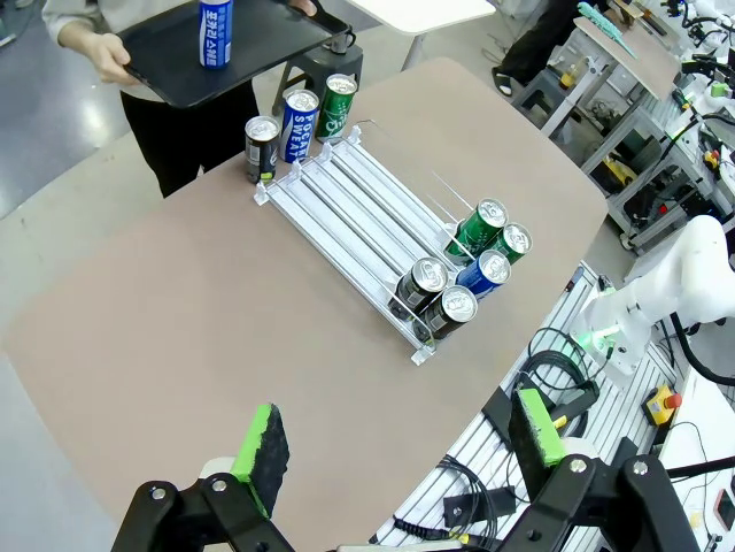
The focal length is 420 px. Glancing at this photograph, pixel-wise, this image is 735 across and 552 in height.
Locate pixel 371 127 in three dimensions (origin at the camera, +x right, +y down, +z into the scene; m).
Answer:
(0.010, -0.308, 0.800)

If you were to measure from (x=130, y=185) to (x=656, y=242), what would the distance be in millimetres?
2976

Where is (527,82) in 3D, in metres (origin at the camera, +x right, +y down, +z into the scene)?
(1.128, -1.386, 2.537)

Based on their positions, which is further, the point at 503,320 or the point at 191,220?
the point at 503,320

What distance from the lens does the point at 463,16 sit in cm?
118.3

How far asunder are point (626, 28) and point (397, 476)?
2.74 meters

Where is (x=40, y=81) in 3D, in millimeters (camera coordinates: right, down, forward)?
(-1905, -1165, 1682)

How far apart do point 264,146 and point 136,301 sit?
11.90 inches

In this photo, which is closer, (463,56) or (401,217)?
(401,217)

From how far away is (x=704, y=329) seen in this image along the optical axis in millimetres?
2164

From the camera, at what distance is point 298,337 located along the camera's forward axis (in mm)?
592

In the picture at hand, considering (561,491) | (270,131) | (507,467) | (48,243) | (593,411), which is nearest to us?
(561,491)

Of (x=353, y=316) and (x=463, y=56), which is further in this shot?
(x=463, y=56)

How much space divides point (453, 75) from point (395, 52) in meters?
1.87

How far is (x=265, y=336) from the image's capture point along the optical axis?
22.82 inches

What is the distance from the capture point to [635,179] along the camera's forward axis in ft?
6.77

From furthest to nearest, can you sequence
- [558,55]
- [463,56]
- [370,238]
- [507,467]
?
[463,56] → [558,55] → [507,467] → [370,238]

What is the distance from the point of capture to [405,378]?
60.9 cm

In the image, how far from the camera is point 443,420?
597 mm

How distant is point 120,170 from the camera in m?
1.61

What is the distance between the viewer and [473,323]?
2.224ft

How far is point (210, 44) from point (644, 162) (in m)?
2.73

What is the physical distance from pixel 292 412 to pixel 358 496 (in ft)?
0.49
